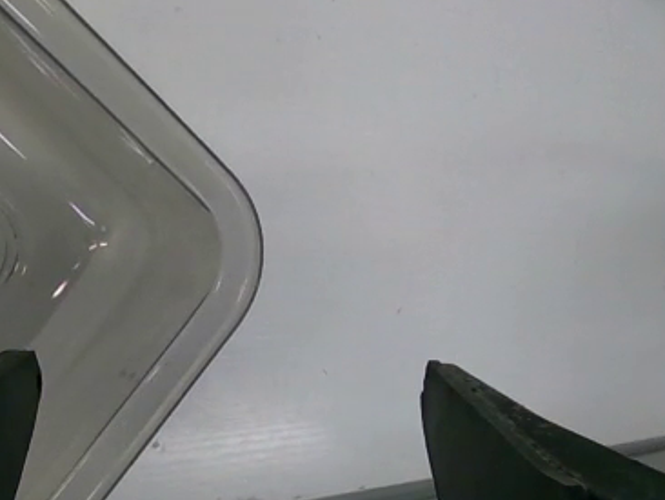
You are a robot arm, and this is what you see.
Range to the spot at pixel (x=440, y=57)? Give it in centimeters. Around 42.6 cm.
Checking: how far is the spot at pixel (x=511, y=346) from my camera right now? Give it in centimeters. It's about 47.9 cm away.
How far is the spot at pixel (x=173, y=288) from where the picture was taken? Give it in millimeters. Maybe 300 mm.
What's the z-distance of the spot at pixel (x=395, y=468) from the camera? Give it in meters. The spot at pixel (x=395, y=468) sits about 0.440 m away.
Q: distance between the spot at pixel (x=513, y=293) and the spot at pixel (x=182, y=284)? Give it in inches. Roughly 10.0 in.
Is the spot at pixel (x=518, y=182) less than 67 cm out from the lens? Yes.
